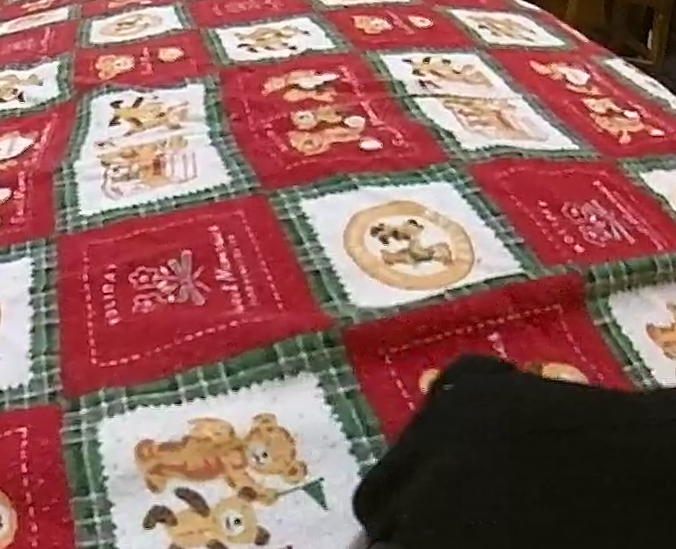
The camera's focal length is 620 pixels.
pixel (266, 76) vs pixel (403, 374) closest ... pixel (403, 374)
pixel (220, 137) vs pixel (345, 481) closest ... pixel (345, 481)
pixel (66, 289) vs pixel (353, 395) closest ... pixel (353, 395)
depth of pixel (177, 390) ... 8 inches
pixel (177, 390) / pixel (66, 289) distance ... 3 inches
pixel (345, 481) to pixel (266, 76) dist ... 11 inches
distance between pixel (220, 137) and pixel (403, 374) ... 7 inches
